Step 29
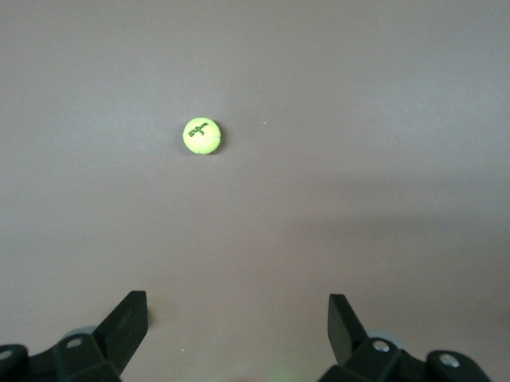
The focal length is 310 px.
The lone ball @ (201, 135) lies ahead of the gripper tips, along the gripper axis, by 0.412 meters.
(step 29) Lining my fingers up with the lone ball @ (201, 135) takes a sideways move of 0.093 meters left.
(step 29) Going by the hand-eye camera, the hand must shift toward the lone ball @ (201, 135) up.
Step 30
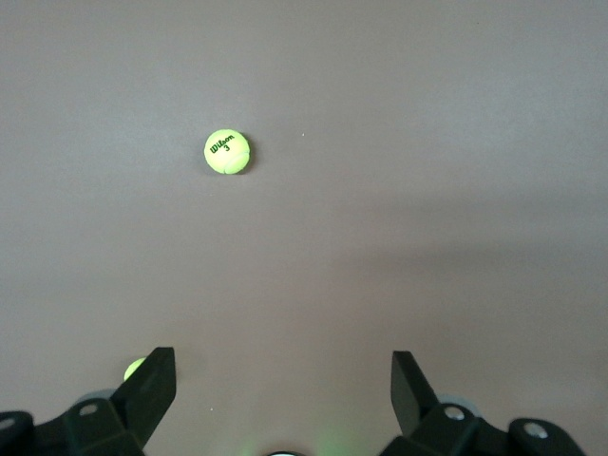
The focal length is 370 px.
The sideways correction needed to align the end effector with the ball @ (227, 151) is 0.109 meters left.
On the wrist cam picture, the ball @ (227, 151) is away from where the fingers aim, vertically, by 0.148 meters up.
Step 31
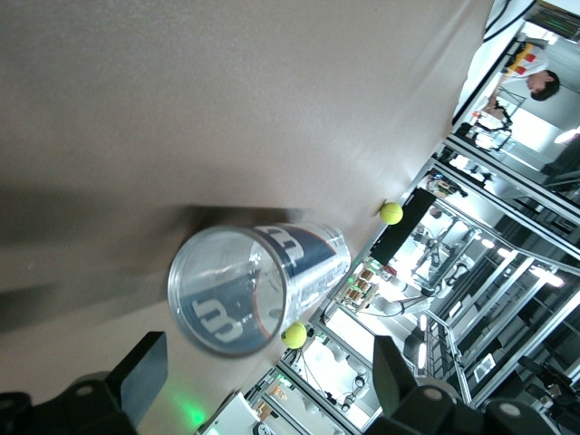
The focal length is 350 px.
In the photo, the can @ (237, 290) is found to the left of the gripper.
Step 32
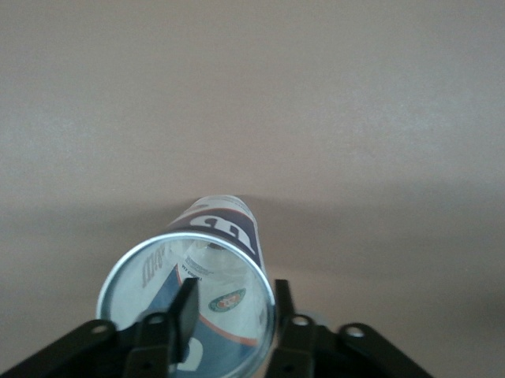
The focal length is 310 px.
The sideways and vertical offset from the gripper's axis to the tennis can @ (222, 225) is 0.009 meters left and 0.039 meters up.
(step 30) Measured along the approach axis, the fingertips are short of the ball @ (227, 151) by 0.400 meters.
